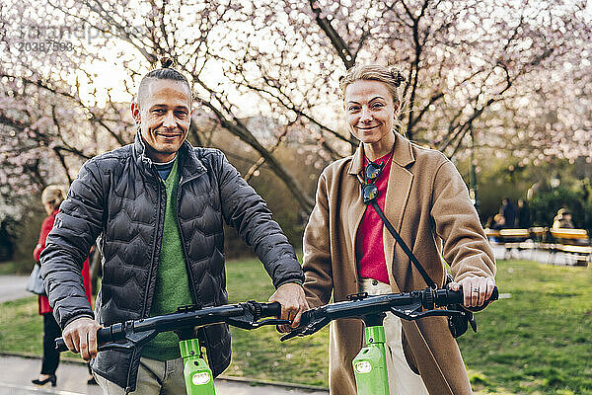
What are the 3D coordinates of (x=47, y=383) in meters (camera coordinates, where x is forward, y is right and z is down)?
(6.82, -2.48, 1.86)

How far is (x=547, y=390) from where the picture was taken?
602 cm

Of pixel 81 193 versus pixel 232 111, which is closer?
pixel 81 193

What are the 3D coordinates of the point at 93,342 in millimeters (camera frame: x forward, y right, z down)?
(2043, -608, 433)

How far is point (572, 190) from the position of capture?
24062 mm

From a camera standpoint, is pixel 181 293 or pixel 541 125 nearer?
pixel 181 293

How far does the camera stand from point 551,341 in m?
8.00

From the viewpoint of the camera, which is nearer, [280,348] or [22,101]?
[280,348]

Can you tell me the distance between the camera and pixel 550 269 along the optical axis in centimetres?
1502

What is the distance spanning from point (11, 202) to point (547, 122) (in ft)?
49.2

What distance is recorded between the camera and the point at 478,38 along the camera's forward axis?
28.8ft

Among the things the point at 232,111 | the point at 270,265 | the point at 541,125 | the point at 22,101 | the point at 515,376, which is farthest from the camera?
the point at 541,125

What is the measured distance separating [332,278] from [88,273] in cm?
415

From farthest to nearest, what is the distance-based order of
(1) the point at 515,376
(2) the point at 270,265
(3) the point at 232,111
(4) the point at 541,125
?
1. (4) the point at 541,125
2. (3) the point at 232,111
3. (1) the point at 515,376
4. (2) the point at 270,265

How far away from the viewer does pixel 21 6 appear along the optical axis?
8562 mm

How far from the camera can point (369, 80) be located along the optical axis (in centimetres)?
276

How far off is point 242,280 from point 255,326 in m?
13.1

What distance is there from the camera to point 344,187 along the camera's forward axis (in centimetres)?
296

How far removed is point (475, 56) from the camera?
900cm

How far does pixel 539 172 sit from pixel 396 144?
1160 inches

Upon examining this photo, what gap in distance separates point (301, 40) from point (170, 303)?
6130mm

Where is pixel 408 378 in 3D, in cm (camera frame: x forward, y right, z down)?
(272, 45, 72)

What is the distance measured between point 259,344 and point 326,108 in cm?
321
